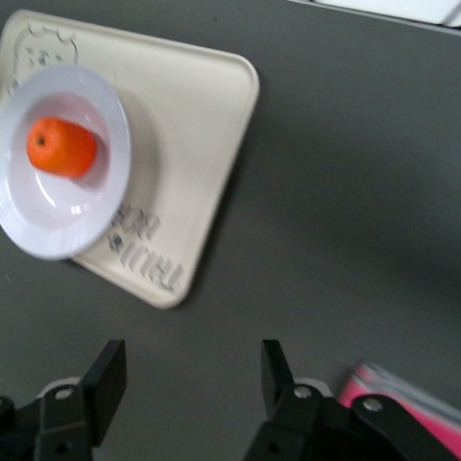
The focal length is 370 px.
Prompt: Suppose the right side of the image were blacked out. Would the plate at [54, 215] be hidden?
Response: no

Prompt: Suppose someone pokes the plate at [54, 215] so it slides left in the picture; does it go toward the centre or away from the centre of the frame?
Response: away from the centre

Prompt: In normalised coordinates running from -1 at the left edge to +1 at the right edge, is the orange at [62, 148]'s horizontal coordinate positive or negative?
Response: negative

